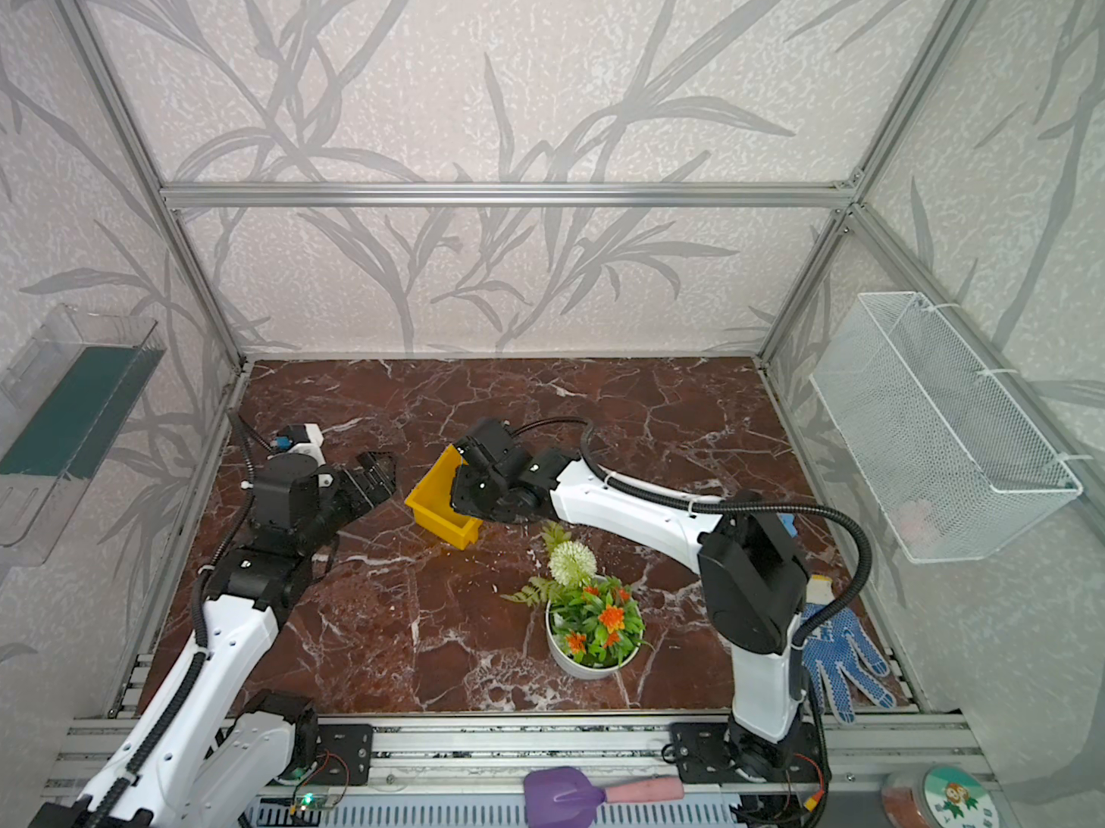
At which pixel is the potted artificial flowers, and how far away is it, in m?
(596, 620), 0.685 m
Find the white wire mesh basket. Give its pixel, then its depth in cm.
(953, 481), 77.9 cm
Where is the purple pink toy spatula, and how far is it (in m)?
(561, 800), 0.706 m
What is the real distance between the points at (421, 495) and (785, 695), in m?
0.566
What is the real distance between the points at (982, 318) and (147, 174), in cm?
126.1
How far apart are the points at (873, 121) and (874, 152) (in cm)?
4.7
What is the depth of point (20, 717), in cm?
69.7
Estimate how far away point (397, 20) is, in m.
0.789
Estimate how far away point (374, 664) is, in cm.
82.8
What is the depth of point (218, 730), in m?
0.469
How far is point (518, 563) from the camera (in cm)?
93.3
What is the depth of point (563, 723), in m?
0.786
